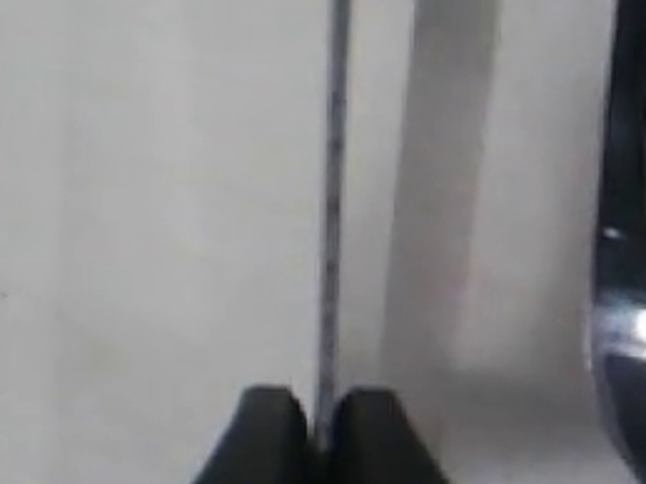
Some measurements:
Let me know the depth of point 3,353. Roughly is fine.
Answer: 15 cm.
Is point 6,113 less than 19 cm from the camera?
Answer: Yes.
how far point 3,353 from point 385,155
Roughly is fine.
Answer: 6 cm.
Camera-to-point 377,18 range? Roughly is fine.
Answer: 12 cm.
